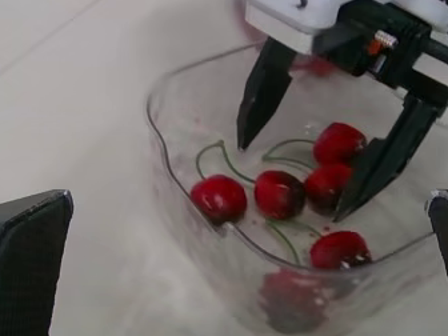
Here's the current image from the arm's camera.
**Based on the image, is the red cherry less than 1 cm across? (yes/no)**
no

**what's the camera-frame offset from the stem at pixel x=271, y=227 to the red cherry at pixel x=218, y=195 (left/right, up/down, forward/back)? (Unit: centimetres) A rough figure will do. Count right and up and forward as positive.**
(-3, 2, -1)

